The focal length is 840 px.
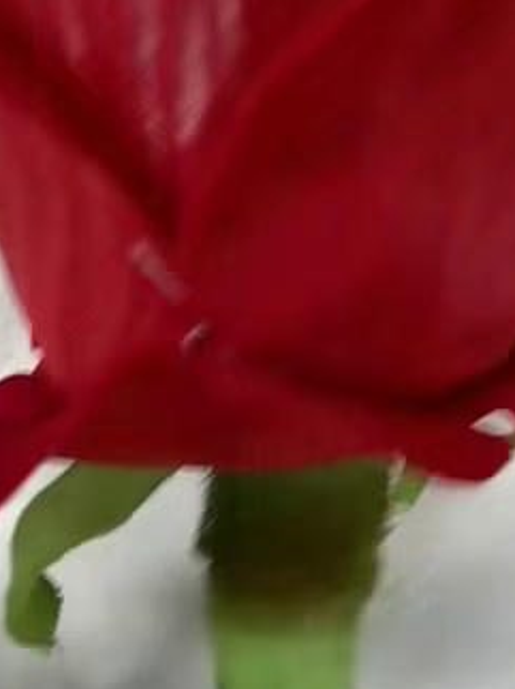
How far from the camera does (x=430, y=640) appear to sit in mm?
131

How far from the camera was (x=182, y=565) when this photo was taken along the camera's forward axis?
0.134 m

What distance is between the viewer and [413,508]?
12.5 centimetres

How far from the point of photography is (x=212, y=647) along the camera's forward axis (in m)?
0.132

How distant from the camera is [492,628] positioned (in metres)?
0.128

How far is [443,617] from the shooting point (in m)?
0.129

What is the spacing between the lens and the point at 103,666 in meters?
0.142

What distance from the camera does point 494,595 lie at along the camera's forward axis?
0.127m
